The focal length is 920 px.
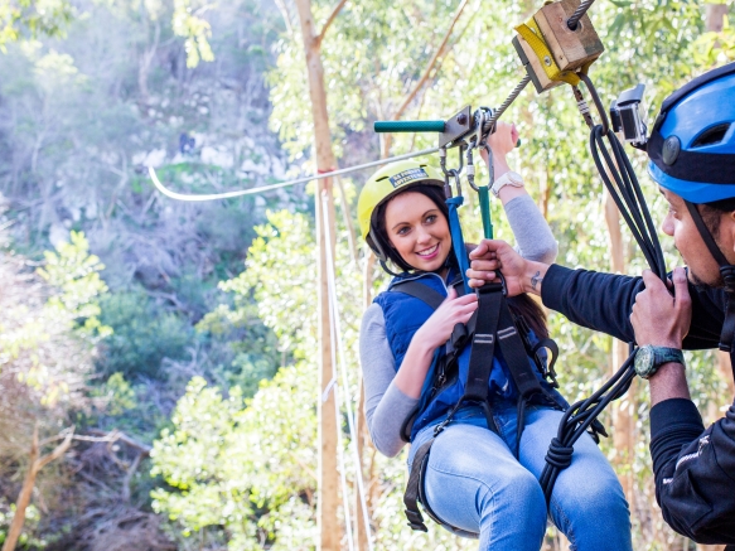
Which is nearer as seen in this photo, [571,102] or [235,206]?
[571,102]

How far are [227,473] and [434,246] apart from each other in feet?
26.1

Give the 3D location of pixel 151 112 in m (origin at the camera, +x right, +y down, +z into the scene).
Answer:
(-4.97, -3.75, 21.31)

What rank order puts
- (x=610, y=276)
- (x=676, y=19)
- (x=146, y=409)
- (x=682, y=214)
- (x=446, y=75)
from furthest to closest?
(x=146, y=409), (x=446, y=75), (x=676, y=19), (x=610, y=276), (x=682, y=214)

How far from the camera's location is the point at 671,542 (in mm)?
7304

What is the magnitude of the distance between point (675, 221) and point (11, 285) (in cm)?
1142

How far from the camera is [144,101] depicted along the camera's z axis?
846 inches

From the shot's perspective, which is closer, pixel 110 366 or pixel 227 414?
pixel 227 414

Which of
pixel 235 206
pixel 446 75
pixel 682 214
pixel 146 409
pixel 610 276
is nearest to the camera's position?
pixel 682 214

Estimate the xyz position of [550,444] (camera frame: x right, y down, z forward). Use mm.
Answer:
(333, 308, 1668)

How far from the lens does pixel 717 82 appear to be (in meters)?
1.29

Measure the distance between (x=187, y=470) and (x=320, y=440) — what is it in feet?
15.0

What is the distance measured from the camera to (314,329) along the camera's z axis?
900 cm

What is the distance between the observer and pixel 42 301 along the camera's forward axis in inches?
492

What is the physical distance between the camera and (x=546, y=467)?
1.65 m

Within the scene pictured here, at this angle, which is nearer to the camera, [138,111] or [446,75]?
[446,75]

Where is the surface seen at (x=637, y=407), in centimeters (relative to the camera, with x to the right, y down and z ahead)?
(210, 103, 712)

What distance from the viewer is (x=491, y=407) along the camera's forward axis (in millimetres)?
1894

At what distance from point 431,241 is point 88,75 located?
2053 cm

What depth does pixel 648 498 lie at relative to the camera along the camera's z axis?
6920 millimetres

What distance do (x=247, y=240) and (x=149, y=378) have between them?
399 cm

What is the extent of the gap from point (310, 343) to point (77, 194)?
476 inches

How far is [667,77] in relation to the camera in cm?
542
